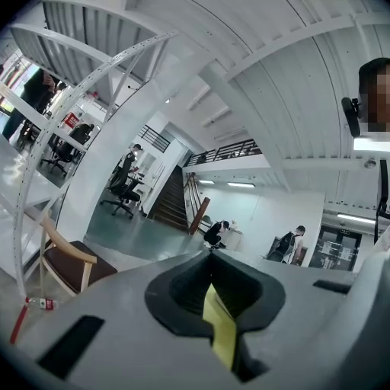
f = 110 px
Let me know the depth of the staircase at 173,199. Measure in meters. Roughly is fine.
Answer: approx. 4.23 meters
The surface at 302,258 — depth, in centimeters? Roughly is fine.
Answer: approx. 188 centimeters
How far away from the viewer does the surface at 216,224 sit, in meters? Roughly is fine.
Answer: approx. 3.07 meters
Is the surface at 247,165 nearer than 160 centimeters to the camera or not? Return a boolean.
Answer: false
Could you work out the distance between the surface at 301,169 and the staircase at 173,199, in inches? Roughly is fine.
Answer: approx. 152 inches
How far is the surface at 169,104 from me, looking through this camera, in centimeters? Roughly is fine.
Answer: approx. 605 centimeters
